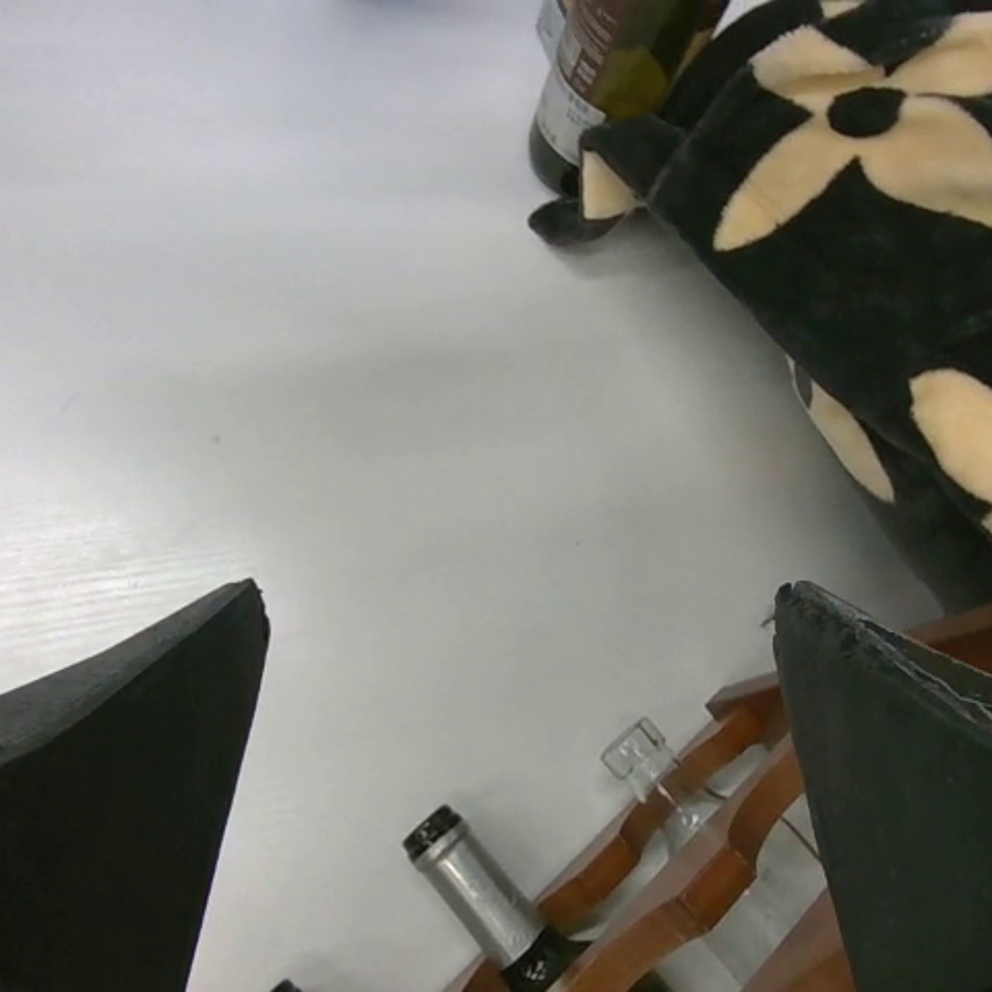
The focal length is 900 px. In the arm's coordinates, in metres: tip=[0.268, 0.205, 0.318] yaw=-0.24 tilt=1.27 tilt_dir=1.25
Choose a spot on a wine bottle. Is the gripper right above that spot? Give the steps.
Wine bottle: at (753, 928)
Going straight down, the gripper lands at: (351, 758)
Offset right in the image ~ 0.198 m
Offset up in the image ~ -0.076 m
Image right, in the arm's axes = (cos(yaw), sin(yaw)) = (cos(-0.24), sin(-0.24)) = (0.971, -0.238)
Image up, in the arm's axes = (-sin(yaw), cos(yaw)) = (0.238, 0.971)
Move = offset right * image right + offset up * image up = 0.198 * (0.971, -0.238) + (-0.076) * (0.238, 0.971) = (0.174, -0.121) m
Target = tip + move = (0.268, 0.205) + (0.174, -0.121) = (0.442, 0.084) m
Length of the move = sqrt(0.174**2 + (-0.121)**2) = 0.212 m
Lined up (within 0.02 m)? 0.212 >= 0.02, so no
